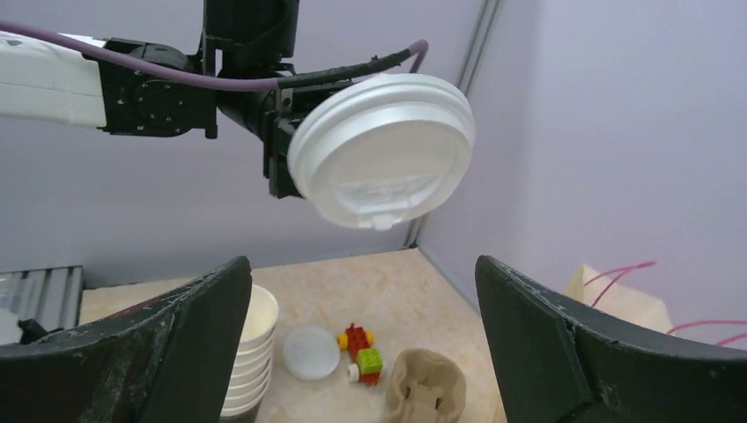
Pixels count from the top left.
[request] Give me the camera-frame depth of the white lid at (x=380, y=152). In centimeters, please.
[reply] about 16.0 cm
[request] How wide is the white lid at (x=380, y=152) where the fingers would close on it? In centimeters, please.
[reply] about 8.3 cm
